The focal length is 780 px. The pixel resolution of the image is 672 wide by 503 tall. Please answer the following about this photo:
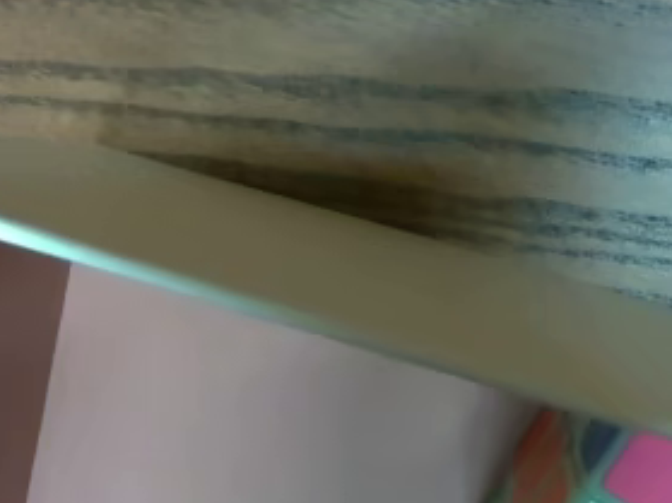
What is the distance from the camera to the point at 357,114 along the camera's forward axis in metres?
0.157

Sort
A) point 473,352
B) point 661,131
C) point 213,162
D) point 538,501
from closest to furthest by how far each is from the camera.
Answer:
point 473,352 → point 538,501 → point 661,131 → point 213,162

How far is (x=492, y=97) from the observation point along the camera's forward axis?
5.94 inches

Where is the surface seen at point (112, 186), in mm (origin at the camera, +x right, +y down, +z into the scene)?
(-33, -9, 115)

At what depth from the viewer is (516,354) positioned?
0.238ft

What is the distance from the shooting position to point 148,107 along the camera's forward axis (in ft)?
0.549

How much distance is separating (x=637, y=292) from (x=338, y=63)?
0.239 feet

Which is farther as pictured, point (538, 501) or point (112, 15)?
point (112, 15)

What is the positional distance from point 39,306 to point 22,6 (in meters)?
0.065

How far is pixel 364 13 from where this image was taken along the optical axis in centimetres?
15.5

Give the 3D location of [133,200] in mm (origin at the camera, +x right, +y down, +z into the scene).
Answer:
(-27, -7, 106)

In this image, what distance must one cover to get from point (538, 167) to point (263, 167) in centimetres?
5.5

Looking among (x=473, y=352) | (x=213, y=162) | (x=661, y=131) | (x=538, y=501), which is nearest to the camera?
(x=473, y=352)

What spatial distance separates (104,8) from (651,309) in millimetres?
125

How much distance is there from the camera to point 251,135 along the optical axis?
0.162 metres

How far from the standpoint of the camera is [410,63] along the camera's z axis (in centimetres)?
15.4

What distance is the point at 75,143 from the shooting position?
172mm

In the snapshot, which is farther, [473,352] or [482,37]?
[482,37]

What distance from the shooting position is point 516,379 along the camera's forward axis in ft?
0.212

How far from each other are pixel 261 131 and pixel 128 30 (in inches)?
1.41

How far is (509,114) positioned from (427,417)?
0.062 m

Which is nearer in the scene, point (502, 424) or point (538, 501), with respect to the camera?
point (538, 501)

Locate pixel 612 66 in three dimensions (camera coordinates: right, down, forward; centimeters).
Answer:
(5.1, -3.4, 14.5)
